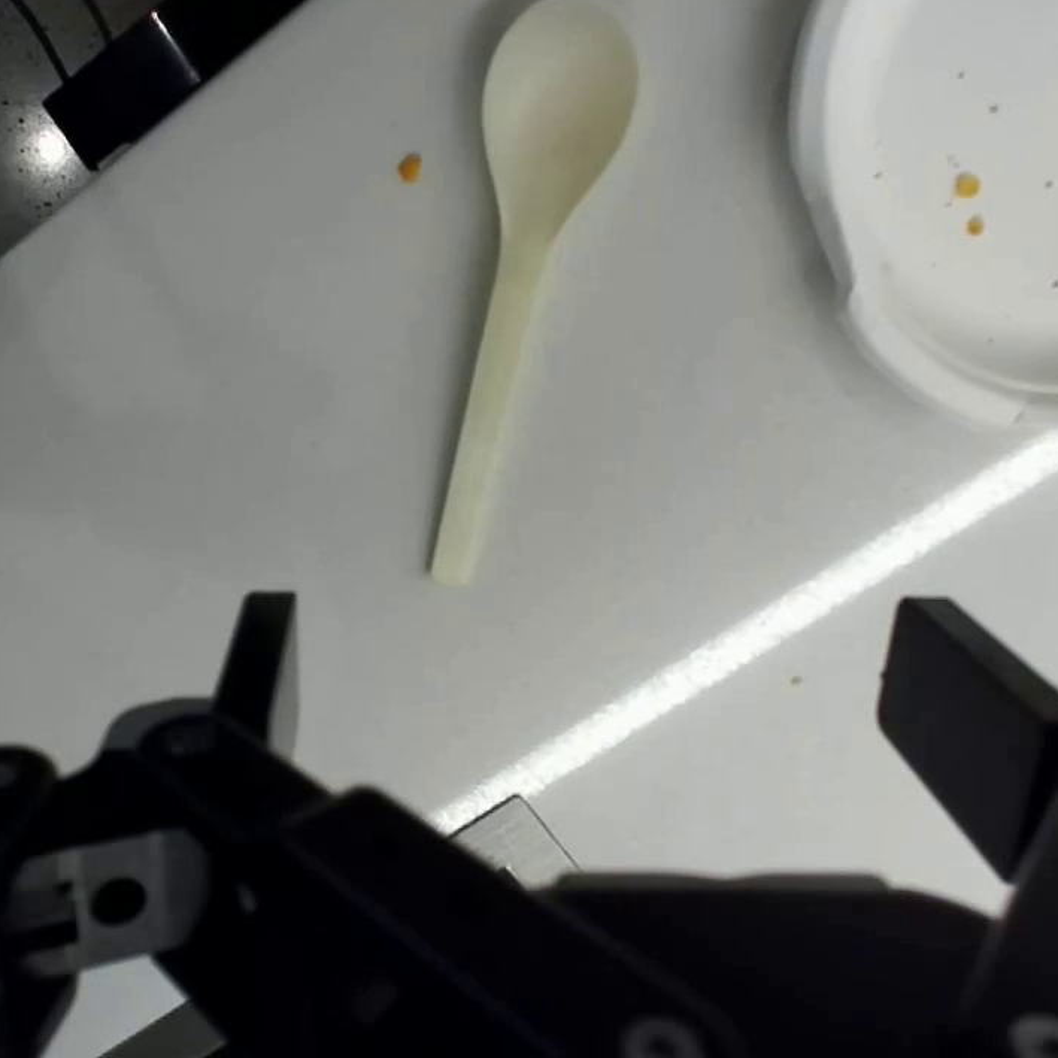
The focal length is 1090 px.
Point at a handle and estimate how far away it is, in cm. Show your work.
Pixel: (524, 254)
Opposite edges: (450, 584), (527, 240)
Apparent size = √((527 − 450)² + (584 − 240)²) = 353 px
Real size ≈ 9.0 cm
Depth = focal length × real size / apparent size = 1090 × 9.0 / 353 = 27.8 cm
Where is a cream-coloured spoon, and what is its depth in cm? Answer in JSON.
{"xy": [563, 75], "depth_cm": 25.5}
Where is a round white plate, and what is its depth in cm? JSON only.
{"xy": [1021, 321], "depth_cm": 26.9}
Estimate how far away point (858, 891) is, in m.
0.10
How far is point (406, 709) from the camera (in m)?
0.30
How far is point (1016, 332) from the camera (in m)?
0.27
